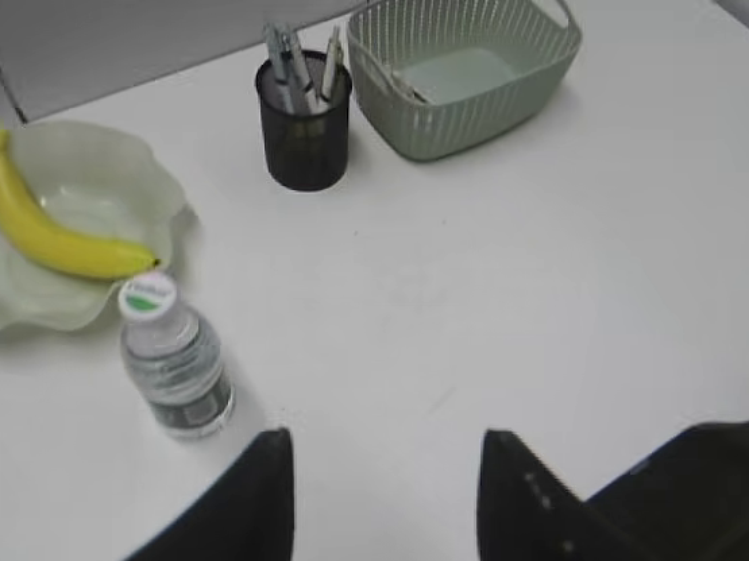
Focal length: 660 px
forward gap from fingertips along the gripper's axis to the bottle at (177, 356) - 255 millimetres
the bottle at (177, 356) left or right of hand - left
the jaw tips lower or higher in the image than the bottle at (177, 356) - lower
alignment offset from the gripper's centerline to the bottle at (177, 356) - left by 119 millimetres and down by 97 millimetres
